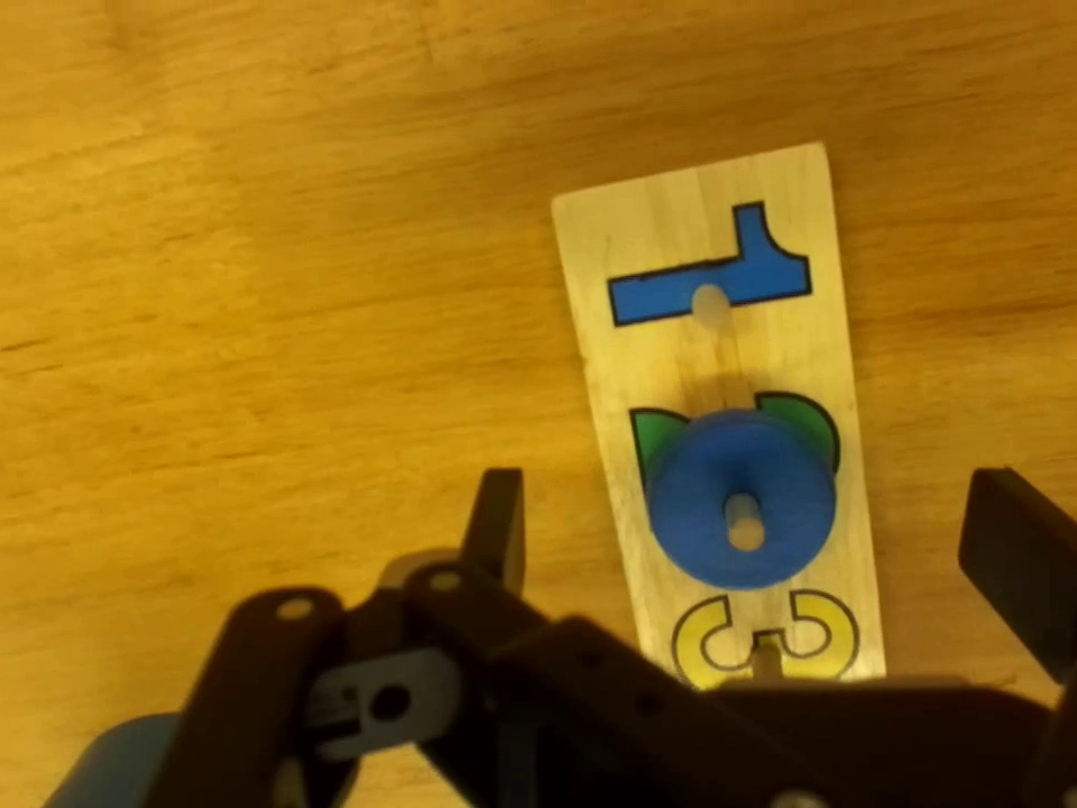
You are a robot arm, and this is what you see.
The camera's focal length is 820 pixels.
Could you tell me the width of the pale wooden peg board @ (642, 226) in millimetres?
~56 millimetres
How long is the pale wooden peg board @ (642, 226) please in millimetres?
~109 millimetres
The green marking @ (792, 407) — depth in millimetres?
~176 millimetres
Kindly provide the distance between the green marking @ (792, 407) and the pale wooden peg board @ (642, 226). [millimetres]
~50 millimetres
